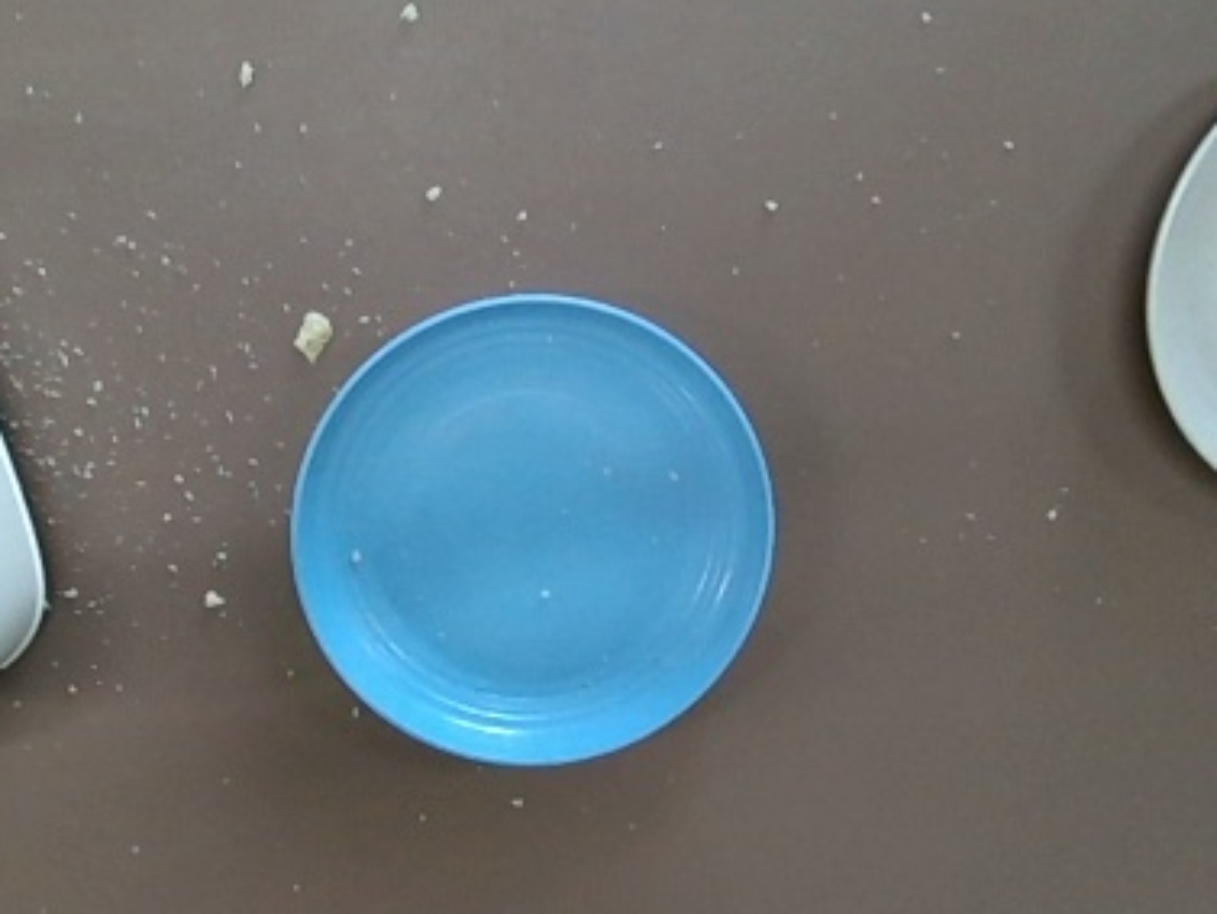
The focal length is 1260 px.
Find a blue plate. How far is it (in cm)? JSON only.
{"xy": [534, 498], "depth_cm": 52.8}
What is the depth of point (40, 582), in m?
0.526
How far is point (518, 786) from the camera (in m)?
0.565
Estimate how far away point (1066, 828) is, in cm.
57.0
